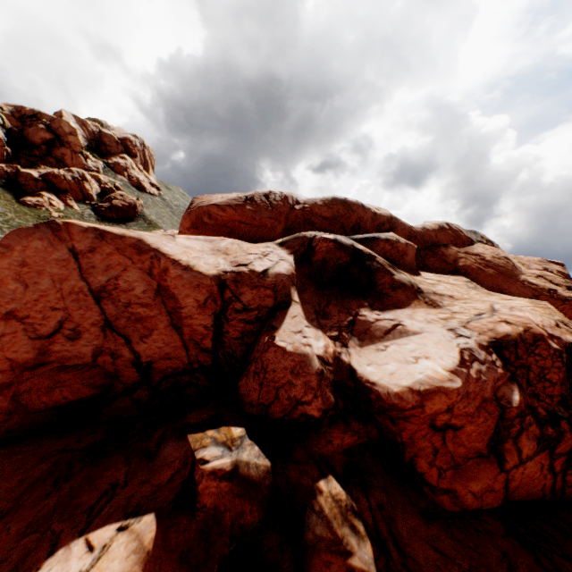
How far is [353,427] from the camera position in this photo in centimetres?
1346

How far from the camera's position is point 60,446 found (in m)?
12.9

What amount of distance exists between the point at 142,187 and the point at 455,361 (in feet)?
260

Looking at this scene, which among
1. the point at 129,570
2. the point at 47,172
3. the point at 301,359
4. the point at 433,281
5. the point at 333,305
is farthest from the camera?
the point at 47,172

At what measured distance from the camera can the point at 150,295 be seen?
1720cm

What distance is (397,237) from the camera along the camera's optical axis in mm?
25531

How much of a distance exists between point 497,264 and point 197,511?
31861mm

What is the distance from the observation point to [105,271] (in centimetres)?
1677

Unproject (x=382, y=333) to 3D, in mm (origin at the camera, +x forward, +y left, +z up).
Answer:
(16953, -5748, -2834)

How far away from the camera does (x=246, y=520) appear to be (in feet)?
34.5

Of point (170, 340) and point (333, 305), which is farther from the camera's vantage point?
point (333, 305)

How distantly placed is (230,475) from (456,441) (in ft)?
33.1

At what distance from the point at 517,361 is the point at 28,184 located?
221ft

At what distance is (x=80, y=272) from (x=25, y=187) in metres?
47.2

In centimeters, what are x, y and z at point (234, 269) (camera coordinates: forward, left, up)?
(1842, 331, 107)

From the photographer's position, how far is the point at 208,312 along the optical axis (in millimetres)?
17266

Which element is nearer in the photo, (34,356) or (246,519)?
(246,519)

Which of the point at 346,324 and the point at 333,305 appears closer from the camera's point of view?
the point at 346,324

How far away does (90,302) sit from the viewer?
1623 cm

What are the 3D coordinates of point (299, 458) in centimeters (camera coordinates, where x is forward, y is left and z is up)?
(1227, -59, -738)

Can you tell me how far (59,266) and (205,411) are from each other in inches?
445

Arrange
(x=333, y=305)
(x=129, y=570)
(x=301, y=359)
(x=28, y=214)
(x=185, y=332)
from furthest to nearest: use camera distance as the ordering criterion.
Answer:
(x=28, y=214)
(x=333, y=305)
(x=185, y=332)
(x=301, y=359)
(x=129, y=570)

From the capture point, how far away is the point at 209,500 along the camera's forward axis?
36.4ft
